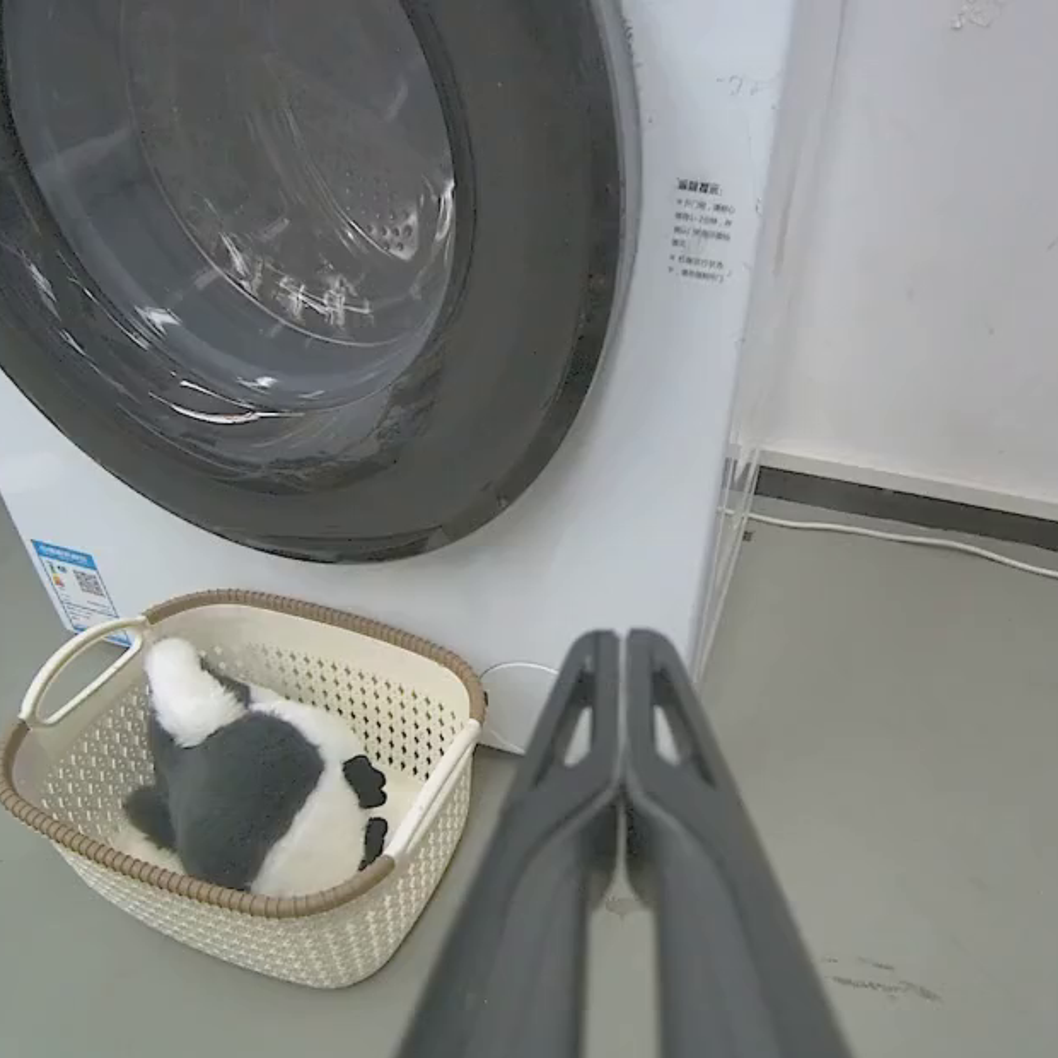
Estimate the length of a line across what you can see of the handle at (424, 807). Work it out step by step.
Real size ~ 10.1 cm
Endpoints: (391, 858), (479, 725)
Apparent size = sqrt((479 - 391)**2 + (858 - 725)**2) = 159 px
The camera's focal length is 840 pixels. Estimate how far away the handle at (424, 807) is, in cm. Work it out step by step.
Depth = focal length * real size / apparent size = 840 * 10.1 / 159 = 53.4 cm
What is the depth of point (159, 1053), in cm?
54.2
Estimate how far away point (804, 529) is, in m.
1.050
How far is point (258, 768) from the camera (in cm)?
57.2
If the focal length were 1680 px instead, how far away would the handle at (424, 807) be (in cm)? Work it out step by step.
Depth = focal length * real size / apparent size = 1680 * 10.1 / 159 = 106.7 cm
